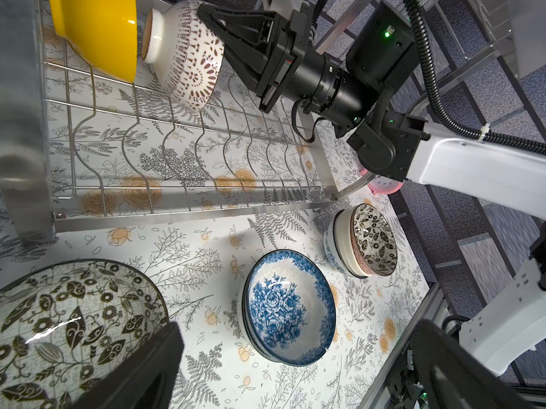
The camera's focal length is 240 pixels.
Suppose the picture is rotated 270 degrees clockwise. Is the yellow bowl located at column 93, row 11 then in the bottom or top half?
Bottom
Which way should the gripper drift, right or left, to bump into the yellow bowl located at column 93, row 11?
Left
